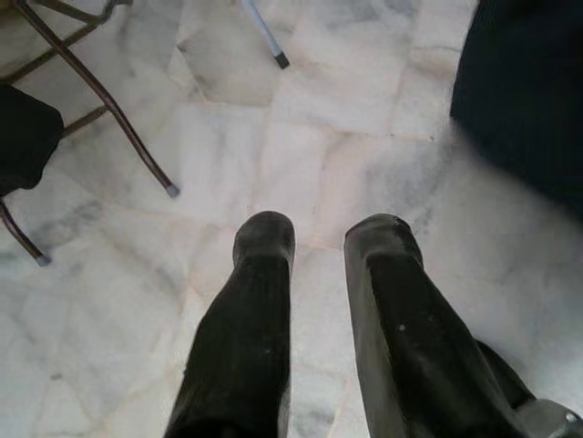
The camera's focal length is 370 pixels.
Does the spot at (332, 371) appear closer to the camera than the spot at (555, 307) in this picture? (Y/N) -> N
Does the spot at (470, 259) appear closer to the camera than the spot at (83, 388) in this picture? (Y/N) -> Y
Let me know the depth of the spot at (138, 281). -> 83.3 cm
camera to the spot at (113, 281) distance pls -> 85.4 cm
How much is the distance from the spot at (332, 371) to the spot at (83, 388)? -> 58.5 cm
